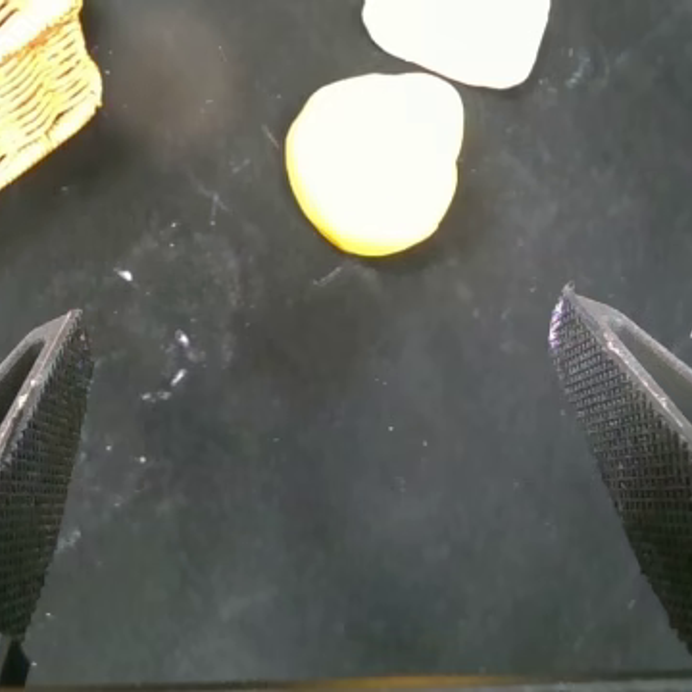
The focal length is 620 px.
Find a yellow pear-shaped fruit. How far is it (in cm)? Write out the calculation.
Location: (373, 137)
Edge pixels: (374, 75), (374, 254)
Size in the image = 254 - 75 = 179 px
Physical size: about 7.1 cm
Distance from the camera = focal length * physical size / size in the image = 620 * 7.1 / 179 = 24.6 cm
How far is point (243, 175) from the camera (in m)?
0.281
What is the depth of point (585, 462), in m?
0.259
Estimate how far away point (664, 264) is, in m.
0.293
